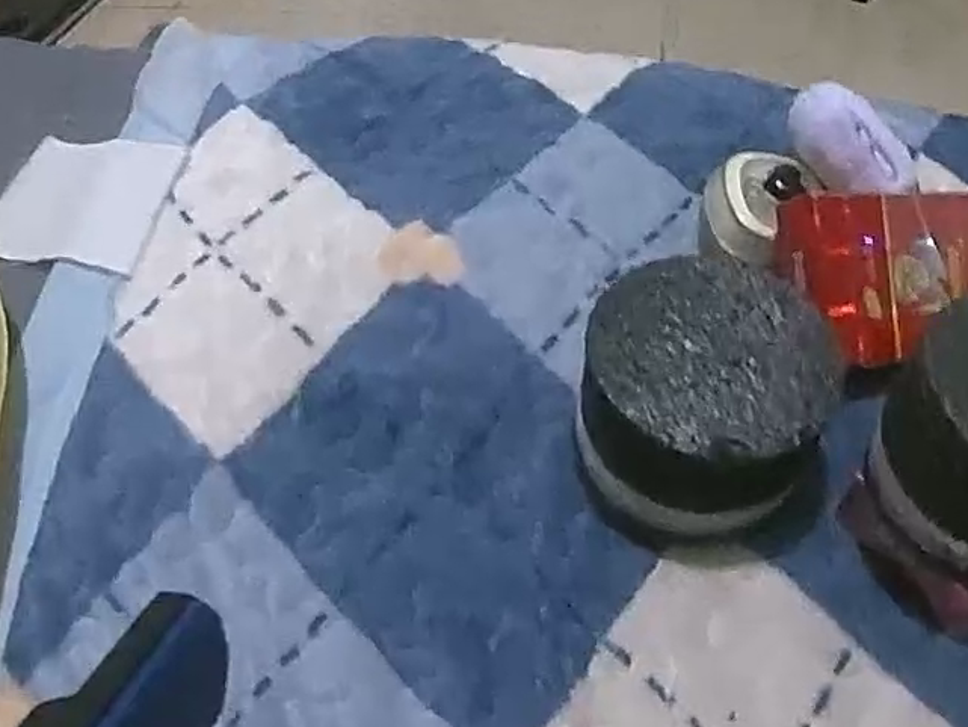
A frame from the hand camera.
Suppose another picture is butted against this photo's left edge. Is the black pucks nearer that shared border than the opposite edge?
No.
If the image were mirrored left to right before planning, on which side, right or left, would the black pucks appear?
Left.
